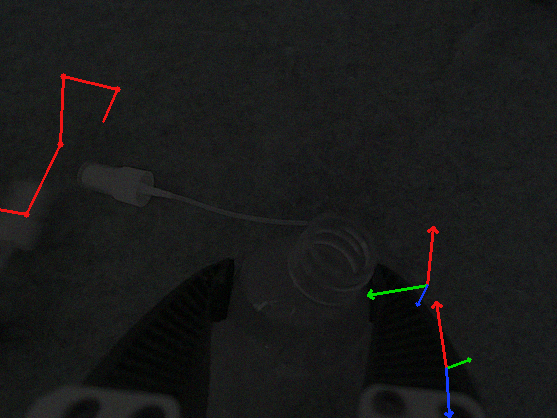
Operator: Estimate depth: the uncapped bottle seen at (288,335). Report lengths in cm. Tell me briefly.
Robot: 12.4 centimetres or so.
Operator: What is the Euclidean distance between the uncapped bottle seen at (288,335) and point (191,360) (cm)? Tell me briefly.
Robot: Around 3.8 centimetres, point to point.
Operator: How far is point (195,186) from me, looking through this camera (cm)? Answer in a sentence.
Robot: That's 28.5 centimetres.
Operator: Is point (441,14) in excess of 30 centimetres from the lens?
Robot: Yes
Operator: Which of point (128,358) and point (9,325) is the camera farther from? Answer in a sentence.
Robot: It would be point (9,325).
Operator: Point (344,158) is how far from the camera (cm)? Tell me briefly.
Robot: Depth: 30.2 centimetres.
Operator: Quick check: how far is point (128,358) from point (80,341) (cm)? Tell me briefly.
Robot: About 17.3 centimetres apart.
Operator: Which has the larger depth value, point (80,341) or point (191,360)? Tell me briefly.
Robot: Farther: point (80,341)
